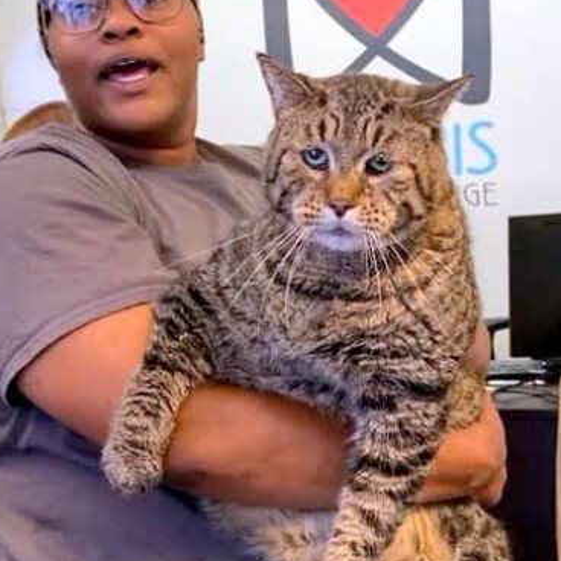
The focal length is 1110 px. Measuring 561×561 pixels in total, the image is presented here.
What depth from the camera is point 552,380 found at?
10.1ft

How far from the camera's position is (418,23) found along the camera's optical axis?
4.16 m

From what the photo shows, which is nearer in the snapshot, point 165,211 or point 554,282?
point 165,211

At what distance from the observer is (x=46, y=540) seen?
42.4 inches

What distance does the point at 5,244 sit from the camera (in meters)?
1.04

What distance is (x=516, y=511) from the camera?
9.19 feet

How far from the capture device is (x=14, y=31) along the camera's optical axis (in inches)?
183

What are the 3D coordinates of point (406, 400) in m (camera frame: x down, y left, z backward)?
(0.12, -0.13, -1.12)

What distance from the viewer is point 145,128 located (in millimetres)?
1226

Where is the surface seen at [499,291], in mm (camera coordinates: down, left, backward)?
(44, -829, -4197)

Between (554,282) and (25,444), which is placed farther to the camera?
(554,282)

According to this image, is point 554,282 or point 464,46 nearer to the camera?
point 554,282

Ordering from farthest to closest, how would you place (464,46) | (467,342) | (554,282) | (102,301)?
(464,46) → (554,282) → (467,342) → (102,301)

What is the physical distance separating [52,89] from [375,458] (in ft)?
12.5

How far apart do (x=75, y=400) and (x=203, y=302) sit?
7.8 inches

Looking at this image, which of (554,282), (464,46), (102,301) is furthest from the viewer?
(464,46)

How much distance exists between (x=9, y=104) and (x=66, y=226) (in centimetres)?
386

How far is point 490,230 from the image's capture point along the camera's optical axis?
165 inches

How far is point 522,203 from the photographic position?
4143 mm

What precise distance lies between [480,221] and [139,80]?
313 centimetres

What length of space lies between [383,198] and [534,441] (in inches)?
69.6

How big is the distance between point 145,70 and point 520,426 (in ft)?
6.12

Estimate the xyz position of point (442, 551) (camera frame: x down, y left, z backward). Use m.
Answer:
(0.30, -0.18, -1.21)
